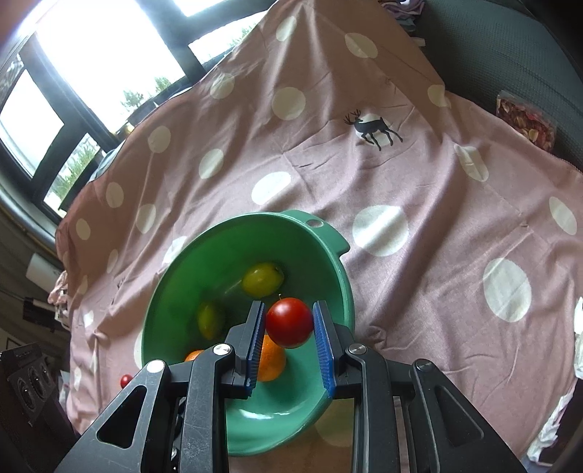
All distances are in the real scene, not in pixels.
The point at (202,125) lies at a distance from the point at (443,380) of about 558 mm.
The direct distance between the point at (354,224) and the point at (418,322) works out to 129 mm.
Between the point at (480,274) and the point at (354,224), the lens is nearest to the point at (480,274).
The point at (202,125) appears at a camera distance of 427 mm.
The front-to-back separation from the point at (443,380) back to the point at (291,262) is 163 mm.
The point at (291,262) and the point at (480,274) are 197 mm apart.
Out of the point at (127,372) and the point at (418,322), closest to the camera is the point at (418,322).
